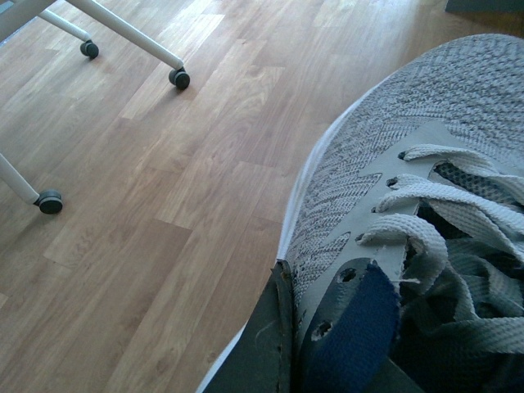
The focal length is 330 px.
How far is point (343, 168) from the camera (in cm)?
11.9
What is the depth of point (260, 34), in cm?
102.1
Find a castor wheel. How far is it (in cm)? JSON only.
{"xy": [178, 78], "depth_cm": 92.5}
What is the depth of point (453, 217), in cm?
9.0
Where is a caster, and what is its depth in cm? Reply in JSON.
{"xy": [50, 204], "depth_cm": 78.0}
